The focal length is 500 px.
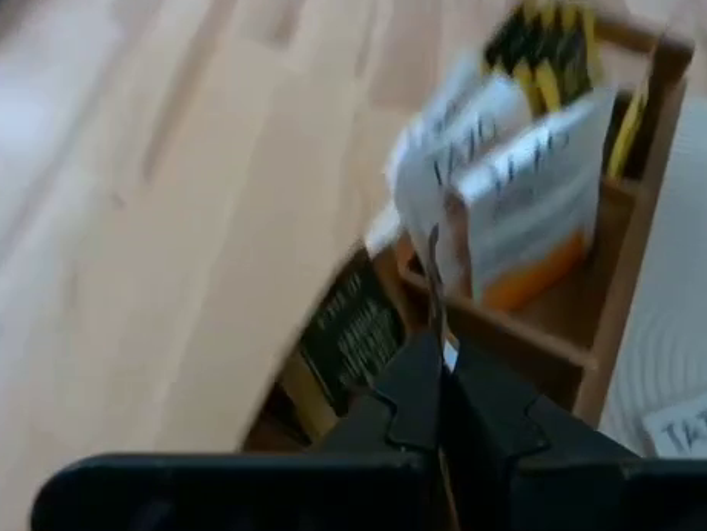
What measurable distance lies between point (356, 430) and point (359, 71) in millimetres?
285

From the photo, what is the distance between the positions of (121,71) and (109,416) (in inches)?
8.34

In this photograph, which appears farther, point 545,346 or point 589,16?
point 589,16

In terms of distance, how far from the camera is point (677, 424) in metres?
0.182

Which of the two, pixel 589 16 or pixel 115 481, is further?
pixel 589 16

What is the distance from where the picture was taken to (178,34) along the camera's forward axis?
12.98 inches

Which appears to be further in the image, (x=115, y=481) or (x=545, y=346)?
(x=545, y=346)

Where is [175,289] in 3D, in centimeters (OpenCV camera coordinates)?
(-7.7, 1.0, 22.4)

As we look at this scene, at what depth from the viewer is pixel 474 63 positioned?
179 mm

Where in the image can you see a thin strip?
(434,281)

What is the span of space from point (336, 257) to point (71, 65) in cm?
21.2

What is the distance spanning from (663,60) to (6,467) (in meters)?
0.305

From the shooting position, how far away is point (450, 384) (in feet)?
0.274

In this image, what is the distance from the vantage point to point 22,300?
8.76 inches

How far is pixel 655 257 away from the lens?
0.227 metres

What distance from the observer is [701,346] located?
20.0cm

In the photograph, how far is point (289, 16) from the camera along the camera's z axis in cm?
34.3

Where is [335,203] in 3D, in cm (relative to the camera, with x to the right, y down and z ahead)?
(-0.8, -3.1, 25.0)
